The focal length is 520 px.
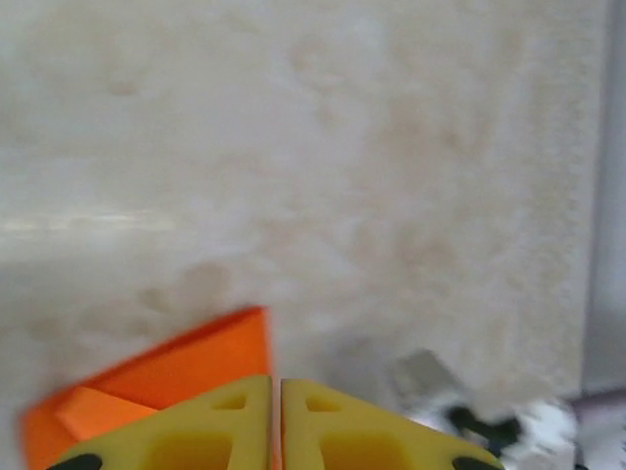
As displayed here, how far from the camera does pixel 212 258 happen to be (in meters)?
0.194

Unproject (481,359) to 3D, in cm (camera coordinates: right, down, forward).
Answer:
(12.5, 9.3, 40.4)

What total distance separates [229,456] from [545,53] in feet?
1.593

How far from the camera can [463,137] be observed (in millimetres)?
349

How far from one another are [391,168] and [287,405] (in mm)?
218

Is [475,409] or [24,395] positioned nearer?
[24,395]

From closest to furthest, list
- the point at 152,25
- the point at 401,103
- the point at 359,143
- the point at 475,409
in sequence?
1. the point at 152,25
2. the point at 475,409
3. the point at 359,143
4. the point at 401,103

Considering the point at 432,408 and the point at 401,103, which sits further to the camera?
the point at 401,103

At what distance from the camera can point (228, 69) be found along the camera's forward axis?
19.1 centimetres

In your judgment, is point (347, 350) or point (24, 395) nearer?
point (24, 395)

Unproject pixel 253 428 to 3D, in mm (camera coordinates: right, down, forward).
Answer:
(-8, 27, 72)

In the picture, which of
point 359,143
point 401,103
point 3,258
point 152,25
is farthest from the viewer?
point 401,103

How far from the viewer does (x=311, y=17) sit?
223mm

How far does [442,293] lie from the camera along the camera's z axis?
1.129ft

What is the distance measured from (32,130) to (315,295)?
0.471 ft

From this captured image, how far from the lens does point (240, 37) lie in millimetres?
193

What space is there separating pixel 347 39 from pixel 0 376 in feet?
0.647

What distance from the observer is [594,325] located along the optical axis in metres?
0.693

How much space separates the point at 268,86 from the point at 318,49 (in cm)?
3.7

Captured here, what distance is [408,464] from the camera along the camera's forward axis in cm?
6.8

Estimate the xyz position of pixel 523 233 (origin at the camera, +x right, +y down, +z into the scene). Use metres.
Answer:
(0.178, -0.002, 0.455)

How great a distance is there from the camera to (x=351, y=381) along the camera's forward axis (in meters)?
0.273

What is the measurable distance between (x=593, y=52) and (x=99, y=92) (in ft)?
1.931
